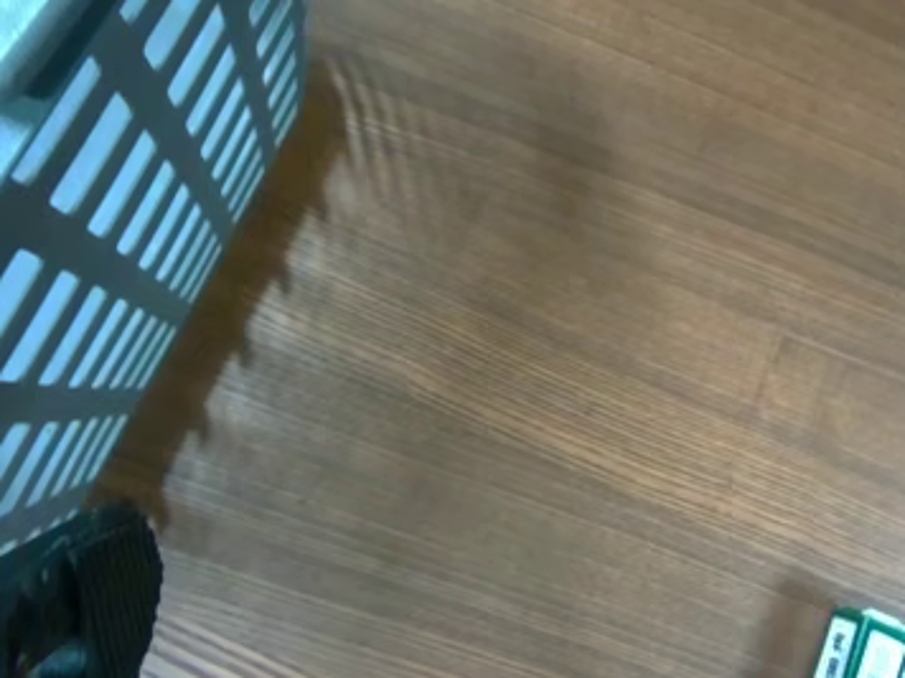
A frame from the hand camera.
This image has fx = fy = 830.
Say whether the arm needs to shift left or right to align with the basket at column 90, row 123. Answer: left
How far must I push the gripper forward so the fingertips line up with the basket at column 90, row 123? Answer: I'd say 7.8 cm.
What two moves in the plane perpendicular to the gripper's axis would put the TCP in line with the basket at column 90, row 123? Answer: Move 9.0 cm left and 2.6 cm up.
